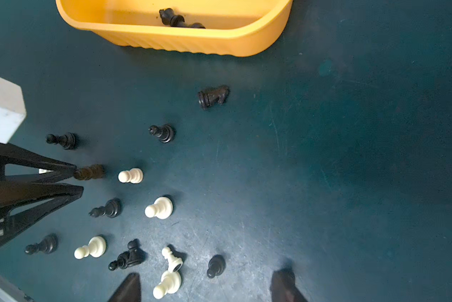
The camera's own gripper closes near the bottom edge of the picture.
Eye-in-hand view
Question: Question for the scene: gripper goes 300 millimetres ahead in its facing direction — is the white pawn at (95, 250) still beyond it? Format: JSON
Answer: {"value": false}

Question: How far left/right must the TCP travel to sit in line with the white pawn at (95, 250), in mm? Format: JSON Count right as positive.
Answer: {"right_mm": -120}

